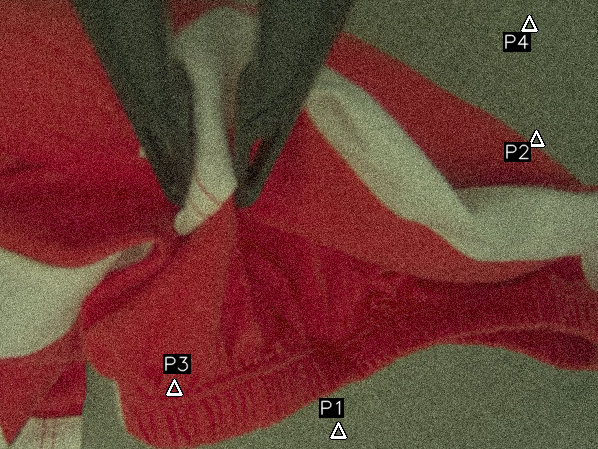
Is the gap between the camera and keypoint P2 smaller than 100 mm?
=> no
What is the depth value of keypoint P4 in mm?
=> In camera coordinates, keypoint P4 has a depth of 168 mm.
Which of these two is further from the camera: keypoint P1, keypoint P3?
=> Comparing keypoint P3 and keypoint P1, the more distant object is keypoint P1.
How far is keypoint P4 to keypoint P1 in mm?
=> Going straight from keypoint P4 to keypoint P1 covers 204 mm.
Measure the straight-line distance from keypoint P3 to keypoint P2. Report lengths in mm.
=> Taking depth into account, keypoint P3 and keypoint P2 are 164 mm apart.
